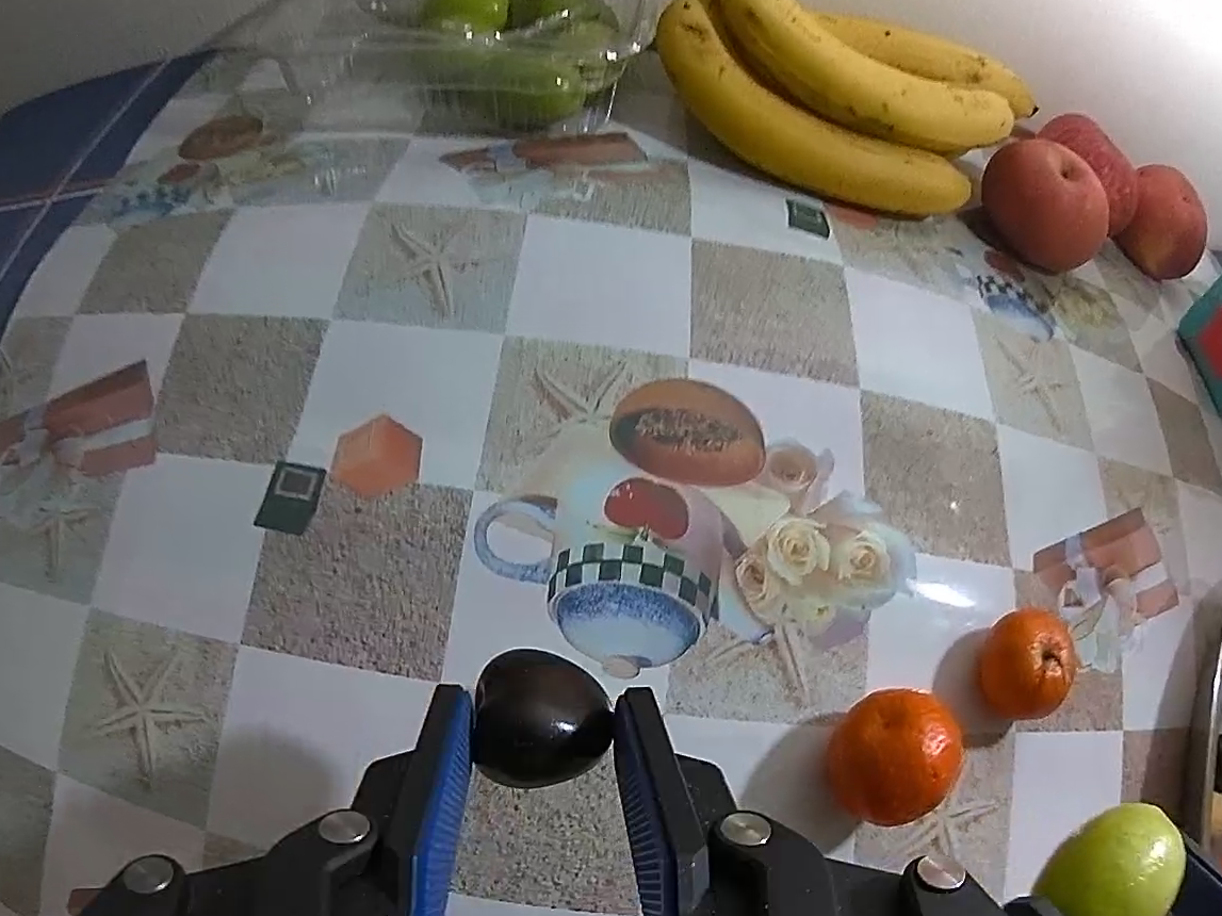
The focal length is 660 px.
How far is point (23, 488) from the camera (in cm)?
21.1
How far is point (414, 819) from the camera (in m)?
0.083
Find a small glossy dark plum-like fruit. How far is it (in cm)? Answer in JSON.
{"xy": [540, 731], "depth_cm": 11.6}
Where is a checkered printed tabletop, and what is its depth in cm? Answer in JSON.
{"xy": [600, 281], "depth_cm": 23.6}
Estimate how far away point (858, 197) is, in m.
0.248
